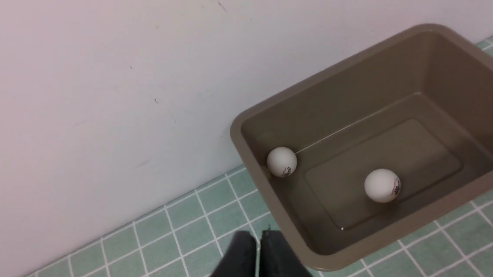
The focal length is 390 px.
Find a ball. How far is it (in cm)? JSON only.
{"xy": [381, 184], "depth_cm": 45.4}
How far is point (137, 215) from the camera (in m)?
0.550
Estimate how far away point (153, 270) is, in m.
0.497
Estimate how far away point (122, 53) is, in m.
0.370
